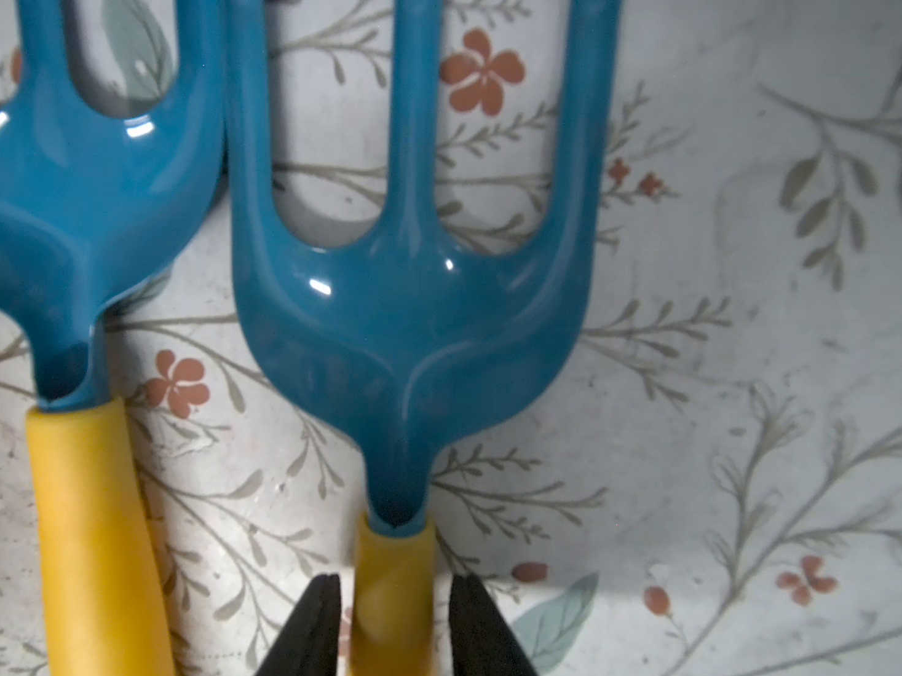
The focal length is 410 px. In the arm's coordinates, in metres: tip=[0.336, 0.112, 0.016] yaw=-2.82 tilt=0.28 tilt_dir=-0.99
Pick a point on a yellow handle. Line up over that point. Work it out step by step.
Yellow handle: pixel (99, 577)
Spot straight below the gripper: (403, 599)
Gap right in the picture ≈ -0.068 m
Gap up in the picture ≈ 0.006 m
Picture right, in the arm's axes = (cos(yaw), sin(yaw)) = (cos(-2.82), sin(-2.82)) = (-0.949, -0.316)
Picture up, in the arm's axes = (-sin(yaw), cos(yaw)) = (0.316, -0.949)
Move = gap right × picture right + gap up × picture up = -0.068 × (-0.949, -0.316) + 0.006 × (0.316, -0.949) = (0.066, 0.016) m
Goal = tip + move = (0.336, 0.112) + (0.066, 0.016) = (0.402, 0.128) m
Distance to move = √(0.066² + 0.016²) = 0.068 m
Already lined up (within 0.02 m)? 0.068 ≥ 0.02, so no
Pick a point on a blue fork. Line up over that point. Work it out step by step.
Blue fork: pixel (411, 336)
Spot straight below the gripper: (403, 599)
Gap right in the picture ≈ 0.001 m
Gap up in the picture ≈ 0.057 m
Picture right, in the arm's axes = (cos(yaw), sin(yaw)) = (cos(-2.82), sin(-2.82)) = (-0.949, -0.316)
Picture up, in the arm's axes = (-sin(yaw), cos(yaw)) = (0.316, -0.949)
Move = gap right × picture right + gap up × picture up = 0.001 × (-0.949, -0.316) + 0.057 × (0.316, -0.949) = (0.017, -0.054) m
Goal = tip + move = (0.336, 0.112) + (0.017, -0.054) = (0.353, 0.058) m
Distance to move = √(0.017² + (-0.054)²) = 0.057 m
Already lined up (within 0.02 m)? 0.057 ≥ 0.02, so no
